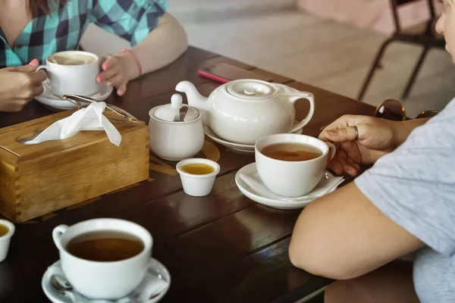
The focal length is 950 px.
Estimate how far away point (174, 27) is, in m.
1.95
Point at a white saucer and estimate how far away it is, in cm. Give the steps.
Position in the image: (269, 195)
Edge pixels: (236, 185), (333, 191)
Size in the image = sqrt((333 - 236)^2 + (191 - 185)^2) = 97 px
Physical size: about 14.0 cm
Depth = focal length * physical size / size in the image = 950 * 14.0 / 97 = 137.1 cm
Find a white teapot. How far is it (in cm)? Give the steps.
Position in the image: (248, 108)
Edge pixels: (175, 89), (313, 111)
Size in the image = sqrt((313 - 175)^2 + (111 - 89)^2) = 140 px
Physical size: about 22.7 cm
Depth = focal length * physical size / size in the image = 950 * 22.7 / 140 = 154.0 cm
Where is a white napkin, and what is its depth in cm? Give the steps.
Position in the image: (311, 195)
Edge pixels: (240, 178), (340, 183)
Size in the image = sqrt((340 - 240)^2 + (183 - 178)^2) = 100 px
Physical size: about 15.0 cm
Depth = focal length * physical size / size in the image = 950 * 15.0 / 100 = 142.5 cm
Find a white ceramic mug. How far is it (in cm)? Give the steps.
Position in the image: (103, 271)
Edge pixels: (58, 250), (145, 270)
Size in the image = sqrt((145 - 58)^2 + (270 - 250)^2) = 89 px
Physical size: about 10.7 cm
Depth = focal length * physical size / size in the image = 950 * 10.7 / 89 = 114.2 cm
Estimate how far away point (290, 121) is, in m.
1.55
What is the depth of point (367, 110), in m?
1.73
